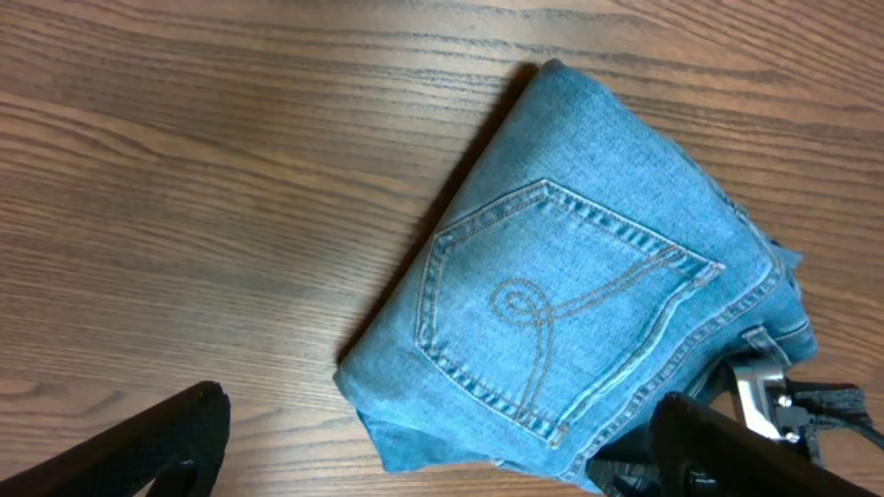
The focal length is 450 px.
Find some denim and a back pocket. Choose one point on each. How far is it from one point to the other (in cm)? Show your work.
Denim: pixel (597, 278), depth ≈ 23.4 cm
Back pocket: pixel (557, 283), depth ≈ 23.2 cm
Offset across the image ≈ 2.2 cm
Depth offset = 23.4 − 23.2 = 0.2 cm
Total distance = √(offset across the image² + depth offset²) = √(2.2² + 0.2²) = 2.2 cm
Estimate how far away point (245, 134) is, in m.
0.229
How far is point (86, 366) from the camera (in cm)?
26.1
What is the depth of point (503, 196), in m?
0.217
